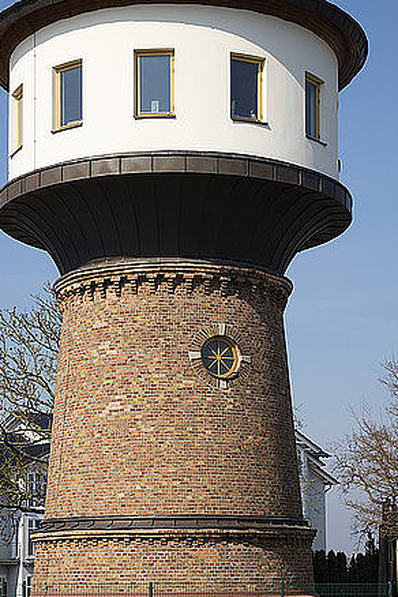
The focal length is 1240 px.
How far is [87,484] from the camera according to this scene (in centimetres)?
2034

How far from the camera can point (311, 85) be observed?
21731 mm

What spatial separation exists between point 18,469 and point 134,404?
1219 centimetres

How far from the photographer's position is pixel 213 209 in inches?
803

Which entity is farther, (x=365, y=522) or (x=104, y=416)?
(x=365, y=522)

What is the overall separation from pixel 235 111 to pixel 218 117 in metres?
0.41

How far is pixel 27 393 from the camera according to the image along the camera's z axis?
31.6 m

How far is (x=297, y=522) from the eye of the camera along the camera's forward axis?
21095mm

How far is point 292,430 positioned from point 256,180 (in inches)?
182

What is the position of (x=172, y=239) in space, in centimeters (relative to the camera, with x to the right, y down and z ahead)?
(-44, -98, 2051)

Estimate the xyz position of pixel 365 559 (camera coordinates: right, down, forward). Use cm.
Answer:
(442, 691, 3319)

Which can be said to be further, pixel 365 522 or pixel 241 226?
pixel 365 522

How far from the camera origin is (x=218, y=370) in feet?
67.7

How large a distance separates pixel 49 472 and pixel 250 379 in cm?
393

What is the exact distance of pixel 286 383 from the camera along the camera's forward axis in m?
22.0

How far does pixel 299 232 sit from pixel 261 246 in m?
0.97

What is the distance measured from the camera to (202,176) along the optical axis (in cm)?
1980

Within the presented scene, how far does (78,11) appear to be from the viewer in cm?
2074

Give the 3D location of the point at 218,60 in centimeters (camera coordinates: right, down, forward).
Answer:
(33, -391, 2032)

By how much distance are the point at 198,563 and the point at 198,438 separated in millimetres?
1976

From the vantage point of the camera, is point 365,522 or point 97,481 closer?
point 97,481
